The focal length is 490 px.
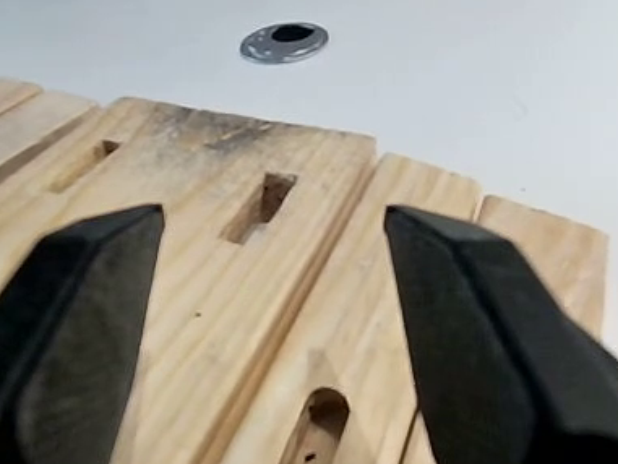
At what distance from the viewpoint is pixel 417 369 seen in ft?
0.29

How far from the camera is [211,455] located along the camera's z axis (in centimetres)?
11.0

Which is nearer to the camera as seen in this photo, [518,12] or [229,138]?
[229,138]

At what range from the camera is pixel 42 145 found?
0.690ft

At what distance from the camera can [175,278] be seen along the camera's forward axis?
0.473 ft

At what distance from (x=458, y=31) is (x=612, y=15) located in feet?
0.28

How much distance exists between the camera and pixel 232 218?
6.35 inches

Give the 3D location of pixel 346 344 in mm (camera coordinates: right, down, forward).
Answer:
(9, 28, 127)

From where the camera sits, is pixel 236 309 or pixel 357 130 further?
pixel 357 130

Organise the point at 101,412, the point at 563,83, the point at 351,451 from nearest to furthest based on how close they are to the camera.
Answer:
the point at 101,412 → the point at 351,451 → the point at 563,83

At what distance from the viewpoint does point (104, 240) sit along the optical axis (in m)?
0.07

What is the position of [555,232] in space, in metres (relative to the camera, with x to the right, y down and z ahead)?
(0.071, 0.000, 0.152)

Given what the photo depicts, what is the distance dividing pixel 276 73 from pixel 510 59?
12.7cm

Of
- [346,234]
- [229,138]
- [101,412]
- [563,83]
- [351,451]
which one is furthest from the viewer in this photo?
[563,83]

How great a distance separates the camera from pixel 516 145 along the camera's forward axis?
21.8 centimetres

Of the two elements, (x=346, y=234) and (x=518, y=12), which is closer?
(x=346, y=234)

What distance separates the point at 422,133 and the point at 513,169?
0.139 feet

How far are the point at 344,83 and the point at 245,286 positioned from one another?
0.549 feet

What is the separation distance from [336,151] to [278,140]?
25 mm

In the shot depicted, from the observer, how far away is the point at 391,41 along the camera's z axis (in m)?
0.30

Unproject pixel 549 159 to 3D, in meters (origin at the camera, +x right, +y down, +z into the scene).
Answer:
(0.096, -0.030, 0.209)

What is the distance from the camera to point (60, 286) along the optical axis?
0.07 meters

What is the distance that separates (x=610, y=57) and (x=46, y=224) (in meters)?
0.28
